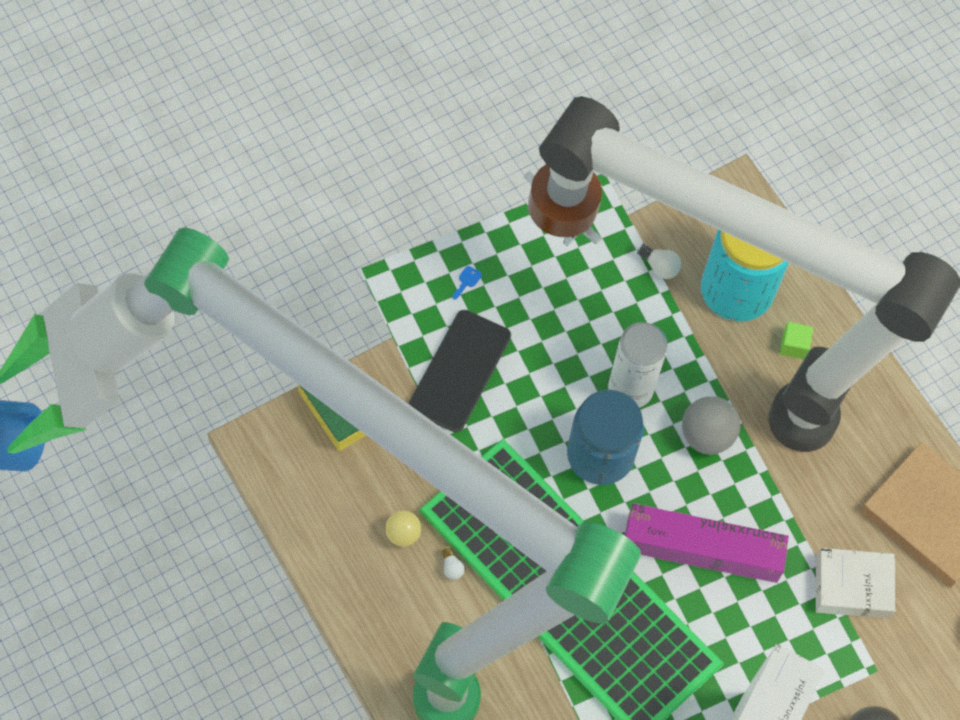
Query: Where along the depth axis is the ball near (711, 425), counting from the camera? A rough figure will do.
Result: The ball near (711, 425) sits about 2.3 m away.
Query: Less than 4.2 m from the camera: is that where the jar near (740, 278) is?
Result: yes
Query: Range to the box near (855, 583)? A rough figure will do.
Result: It's about 2.3 m away.
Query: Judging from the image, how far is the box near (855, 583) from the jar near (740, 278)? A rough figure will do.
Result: roughly 0.4 m
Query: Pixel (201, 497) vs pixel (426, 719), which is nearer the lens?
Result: Pixel (426, 719) is the nearer one.
